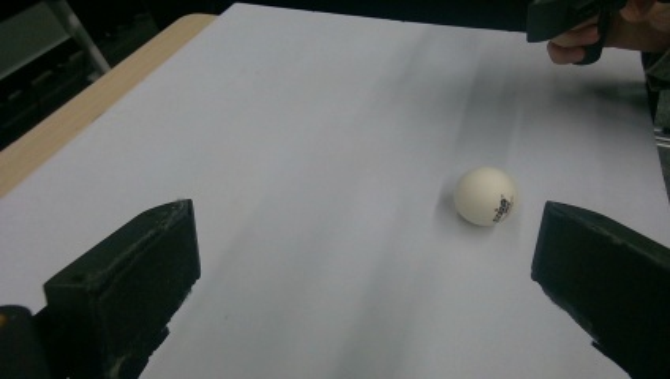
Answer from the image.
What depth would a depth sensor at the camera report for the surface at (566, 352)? 19.2 cm
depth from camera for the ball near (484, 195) 21.8 cm
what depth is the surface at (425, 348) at 19.9 cm
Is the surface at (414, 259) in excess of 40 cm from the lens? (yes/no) No
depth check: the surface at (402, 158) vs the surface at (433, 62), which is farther The surface at (433, 62)
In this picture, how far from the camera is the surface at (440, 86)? 34.6 cm
